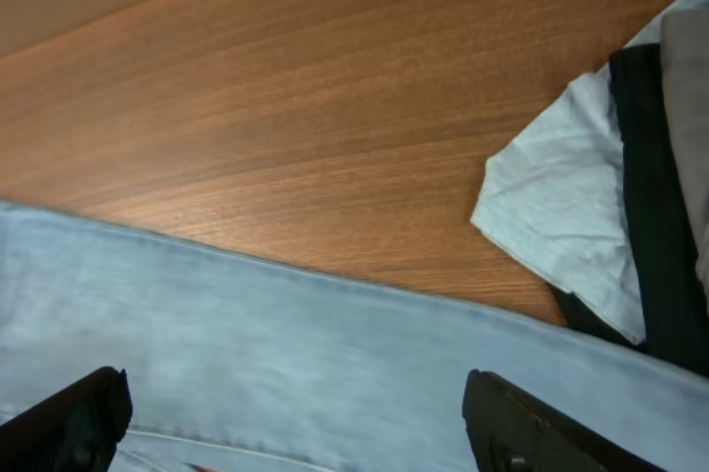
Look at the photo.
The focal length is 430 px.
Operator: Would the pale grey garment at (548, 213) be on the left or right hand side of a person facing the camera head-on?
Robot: left
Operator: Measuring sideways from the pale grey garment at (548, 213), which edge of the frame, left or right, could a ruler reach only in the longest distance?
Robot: left
